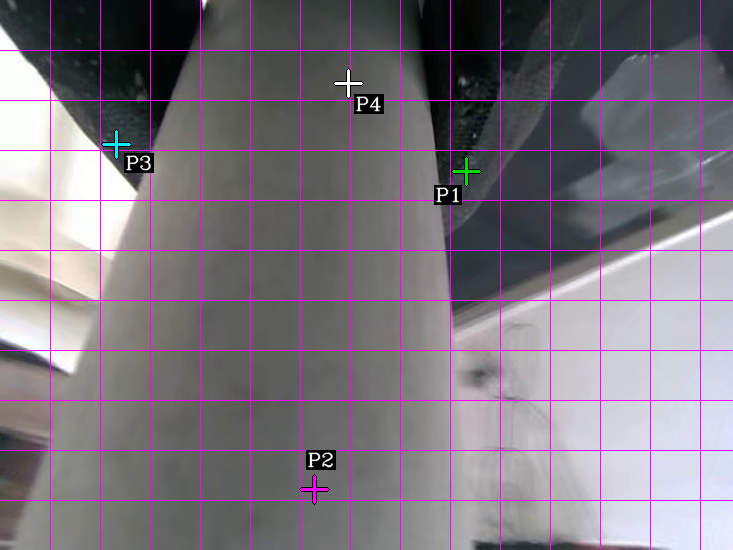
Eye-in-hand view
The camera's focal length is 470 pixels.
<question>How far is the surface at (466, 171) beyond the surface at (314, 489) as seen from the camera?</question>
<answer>2.4 cm</answer>
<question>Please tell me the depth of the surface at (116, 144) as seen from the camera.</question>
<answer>6.1 cm</answer>
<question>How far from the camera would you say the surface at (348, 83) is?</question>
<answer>5.4 cm</answer>
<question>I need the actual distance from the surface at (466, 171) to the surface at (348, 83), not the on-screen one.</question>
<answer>1.9 cm</answer>
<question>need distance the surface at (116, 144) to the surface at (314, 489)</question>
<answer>5.1 cm</answer>
